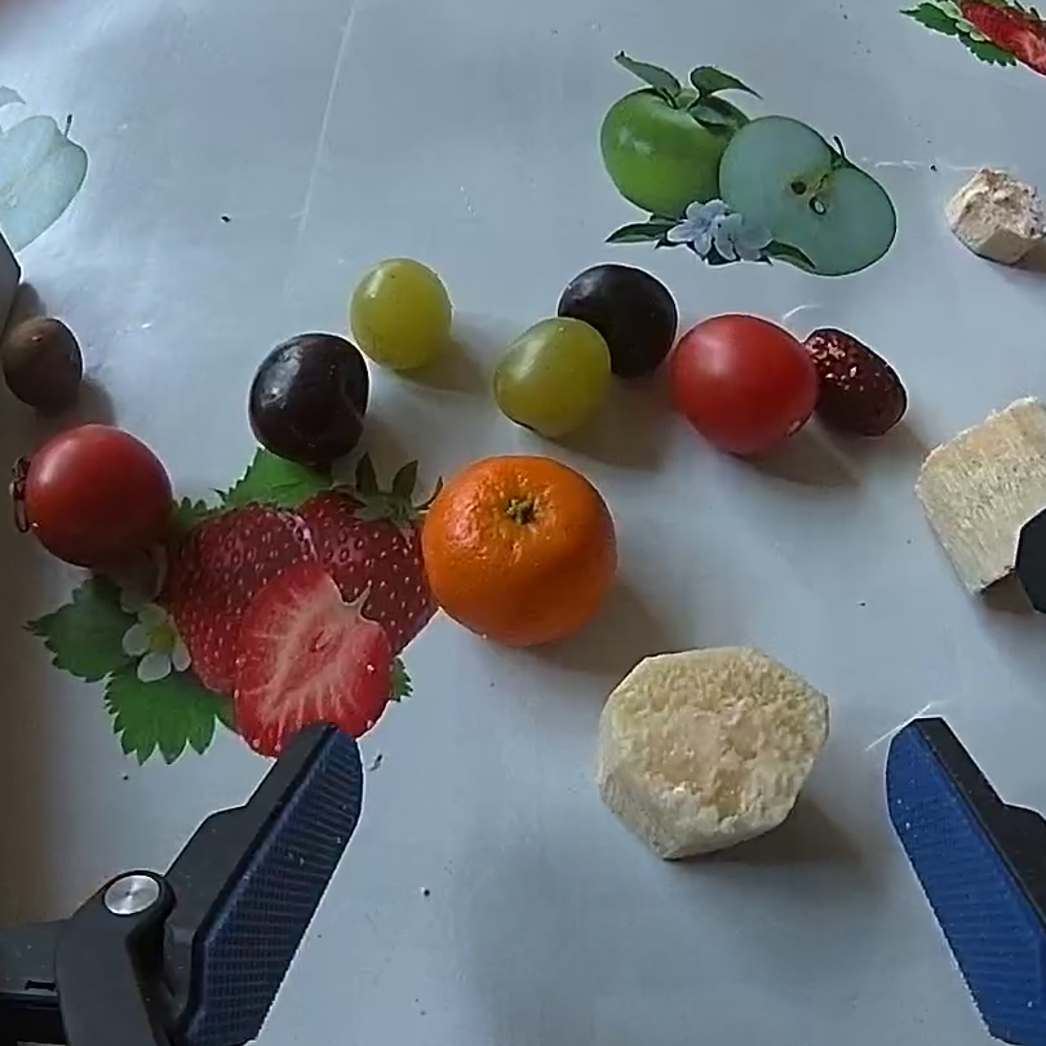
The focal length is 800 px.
Query: For the apple at <779, 172> to reach the location of the small orange at <521, 545>, what distances along the camera's left/right, up/down and forward/back are needed? In centimeters, please. Positive means right and up and forward.
Result: -6.4, -10.7, -8.3
Query: Is the small orange at <521, 545> less than 2 centimetres in width?
Result: nope
